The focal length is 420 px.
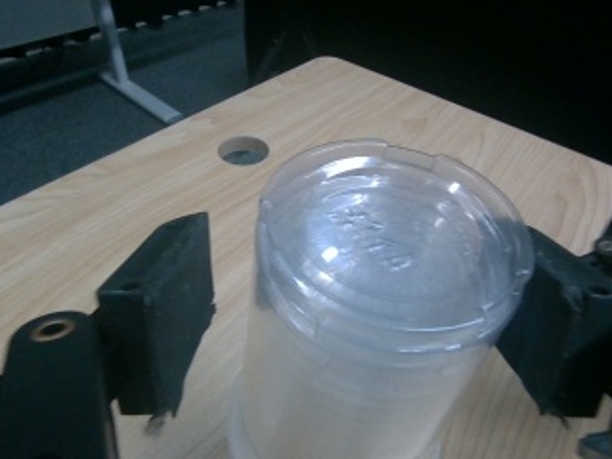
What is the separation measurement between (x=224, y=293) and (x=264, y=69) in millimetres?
1297

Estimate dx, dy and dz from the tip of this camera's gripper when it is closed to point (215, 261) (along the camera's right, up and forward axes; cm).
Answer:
(-7.7, -1.6, 19.7)

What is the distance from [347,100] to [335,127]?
65mm

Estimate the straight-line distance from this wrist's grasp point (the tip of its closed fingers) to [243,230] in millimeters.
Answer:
229

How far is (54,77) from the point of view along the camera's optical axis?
1683mm

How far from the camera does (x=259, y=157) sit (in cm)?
40.7

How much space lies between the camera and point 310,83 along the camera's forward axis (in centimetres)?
52.6

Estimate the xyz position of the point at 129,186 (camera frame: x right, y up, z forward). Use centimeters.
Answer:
(-15.5, 3.8, 36.3)

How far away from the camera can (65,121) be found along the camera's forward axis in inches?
57.76

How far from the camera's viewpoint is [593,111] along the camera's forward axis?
74.4cm

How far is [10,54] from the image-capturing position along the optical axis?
169.7 cm

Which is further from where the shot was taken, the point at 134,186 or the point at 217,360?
the point at 134,186

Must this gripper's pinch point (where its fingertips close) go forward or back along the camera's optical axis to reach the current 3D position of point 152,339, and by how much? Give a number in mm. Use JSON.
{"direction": "back", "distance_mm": 44}

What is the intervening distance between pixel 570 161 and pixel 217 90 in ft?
4.88

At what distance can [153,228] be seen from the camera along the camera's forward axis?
330mm

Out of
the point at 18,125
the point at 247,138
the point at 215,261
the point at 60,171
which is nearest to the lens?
the point at 215,261

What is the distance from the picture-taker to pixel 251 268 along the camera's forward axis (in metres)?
0.31

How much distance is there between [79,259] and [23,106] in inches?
61.84

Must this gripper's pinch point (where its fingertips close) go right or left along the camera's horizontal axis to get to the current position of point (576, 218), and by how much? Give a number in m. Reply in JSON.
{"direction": "right", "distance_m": 0.235}

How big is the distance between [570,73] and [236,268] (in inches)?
29.99

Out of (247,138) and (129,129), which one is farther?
(129,129)

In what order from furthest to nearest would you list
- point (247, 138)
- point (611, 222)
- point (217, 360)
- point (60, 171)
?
point (60, 171)
point (247, 138)
point (217, 360)
point (611, 222)

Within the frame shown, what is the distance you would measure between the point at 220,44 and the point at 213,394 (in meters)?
2.07

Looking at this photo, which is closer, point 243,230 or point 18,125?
point 243,230

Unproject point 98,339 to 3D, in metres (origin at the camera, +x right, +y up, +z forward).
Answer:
(-0.033, -0.017, 0.065)

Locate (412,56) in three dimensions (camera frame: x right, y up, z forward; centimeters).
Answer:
(26.3, 42.9, 102.7)

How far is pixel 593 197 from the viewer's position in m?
0.40
